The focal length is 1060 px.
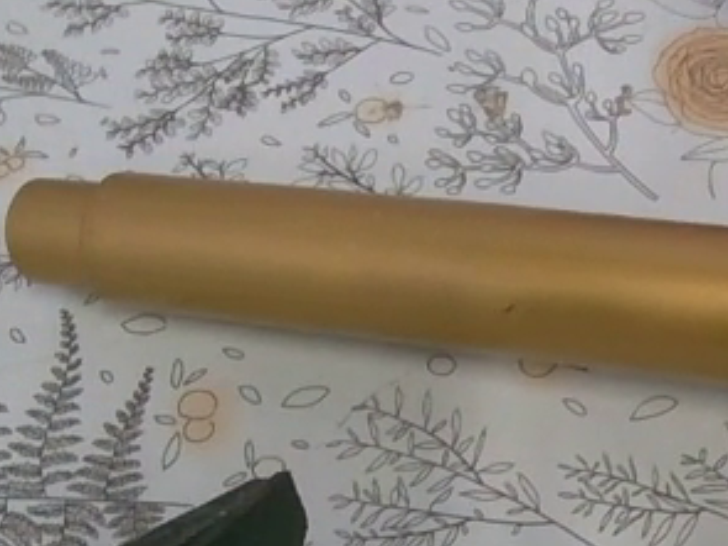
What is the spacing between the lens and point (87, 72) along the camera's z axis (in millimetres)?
322

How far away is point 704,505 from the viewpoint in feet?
0.719

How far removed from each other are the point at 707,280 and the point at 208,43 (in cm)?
17.0

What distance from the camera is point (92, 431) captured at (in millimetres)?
258

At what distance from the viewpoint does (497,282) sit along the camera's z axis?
22.6cm

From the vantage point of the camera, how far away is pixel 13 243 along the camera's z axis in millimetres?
265

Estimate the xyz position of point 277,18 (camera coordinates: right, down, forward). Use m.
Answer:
(-0.022, -0.072, 0.323)

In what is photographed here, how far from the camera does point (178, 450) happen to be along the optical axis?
0.251 meters

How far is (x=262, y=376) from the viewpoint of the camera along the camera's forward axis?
0.846 ft

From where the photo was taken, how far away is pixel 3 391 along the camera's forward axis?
268 millimetres

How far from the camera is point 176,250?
9.89 inches

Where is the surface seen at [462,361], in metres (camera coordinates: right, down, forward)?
(0.024, 0.021, 0.250)

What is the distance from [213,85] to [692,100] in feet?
0.429

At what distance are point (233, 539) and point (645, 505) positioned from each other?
12.1cm

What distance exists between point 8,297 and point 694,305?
0.167 m

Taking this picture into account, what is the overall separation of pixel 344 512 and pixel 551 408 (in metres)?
0.051

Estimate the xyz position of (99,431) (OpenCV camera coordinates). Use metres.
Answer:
(-0.057, 0.036, 0.258)

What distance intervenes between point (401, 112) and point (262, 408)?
9.2cm
